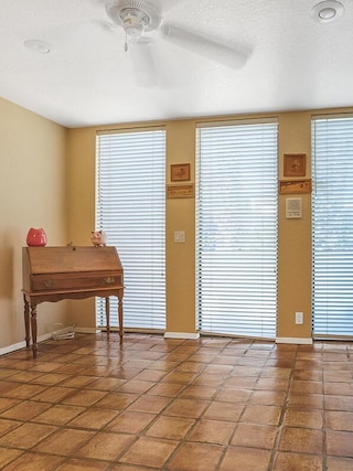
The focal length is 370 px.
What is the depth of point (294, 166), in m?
4.004
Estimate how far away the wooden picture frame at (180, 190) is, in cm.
428.9
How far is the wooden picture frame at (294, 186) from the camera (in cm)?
399.6
